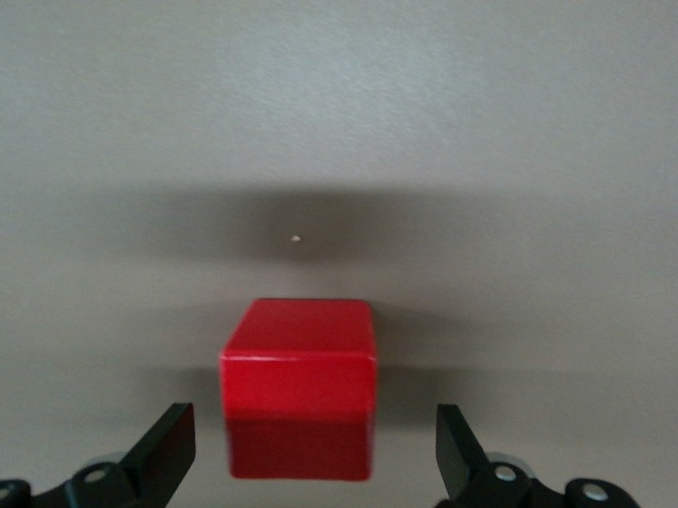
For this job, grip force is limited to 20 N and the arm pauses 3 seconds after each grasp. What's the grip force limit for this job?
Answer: 20 N
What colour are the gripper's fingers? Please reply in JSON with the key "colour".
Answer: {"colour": "black"}
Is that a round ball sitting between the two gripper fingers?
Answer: No, it's a block.
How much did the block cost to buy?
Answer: The photo can't show what the block cost.
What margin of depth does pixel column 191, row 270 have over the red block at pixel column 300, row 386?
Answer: 0.040 meters.
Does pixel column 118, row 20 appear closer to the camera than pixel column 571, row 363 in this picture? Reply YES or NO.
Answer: YES.
